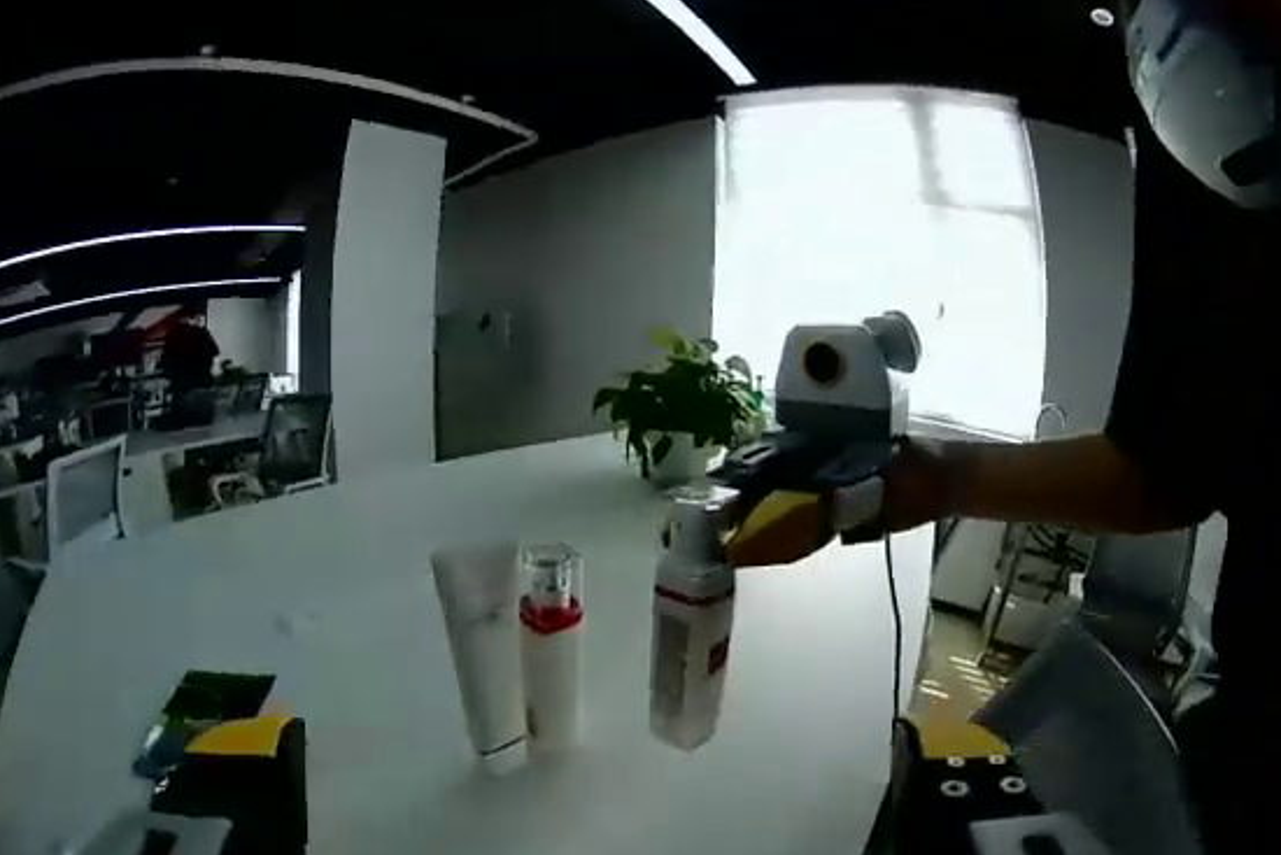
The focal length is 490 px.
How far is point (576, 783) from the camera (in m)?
0.320
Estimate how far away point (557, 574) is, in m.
0.319
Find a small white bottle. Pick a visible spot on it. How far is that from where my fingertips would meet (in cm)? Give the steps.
Where the fingertips would meet: at (593, 692), depth ≈ 12.4 cm
Small white bottle: at (695, 574), depth ≈ 19.0 cm
Forward = object depth - fingertip depth = 19.0 - 12.4 = 6.6 cm
Right of the fingertips ≈ 3.9 cm
Down from the fingertips ≈ -2.3 cm
Straight-line distance = sqrt(forward^2 + right^2 + down^2) = sqrt(6.6^2 + 3.9^2 + (-2.3)^2) = 8.0 cm
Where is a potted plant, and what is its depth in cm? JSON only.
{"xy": [690, 408], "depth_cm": 104.6}
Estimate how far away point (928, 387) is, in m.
1.930
